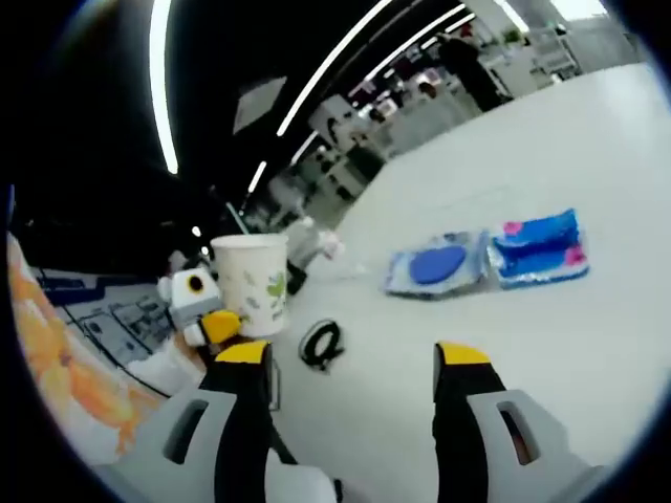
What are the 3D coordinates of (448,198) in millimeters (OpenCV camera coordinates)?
(236, -110, 473)

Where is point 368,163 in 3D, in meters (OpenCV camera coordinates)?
(0.371, -1.415, 3.653)

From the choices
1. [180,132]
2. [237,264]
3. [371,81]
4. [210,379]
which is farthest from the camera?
[371,81]

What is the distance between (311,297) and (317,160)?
4.48 metres

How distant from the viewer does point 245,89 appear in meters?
2.31

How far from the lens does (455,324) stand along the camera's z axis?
9.77 inches

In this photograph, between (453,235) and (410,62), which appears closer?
(453,235)

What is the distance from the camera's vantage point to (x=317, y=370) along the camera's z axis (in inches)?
14.53

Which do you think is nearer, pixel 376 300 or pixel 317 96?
pixel 376 300

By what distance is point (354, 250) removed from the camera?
65.0 cm

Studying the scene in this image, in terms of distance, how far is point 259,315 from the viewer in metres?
0.16

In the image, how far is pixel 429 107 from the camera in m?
0.89

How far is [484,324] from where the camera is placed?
215mm

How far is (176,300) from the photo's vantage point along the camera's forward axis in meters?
0.21

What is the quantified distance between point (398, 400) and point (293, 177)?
5.22 meters

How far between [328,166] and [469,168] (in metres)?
4.40

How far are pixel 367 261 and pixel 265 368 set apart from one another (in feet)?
1.56
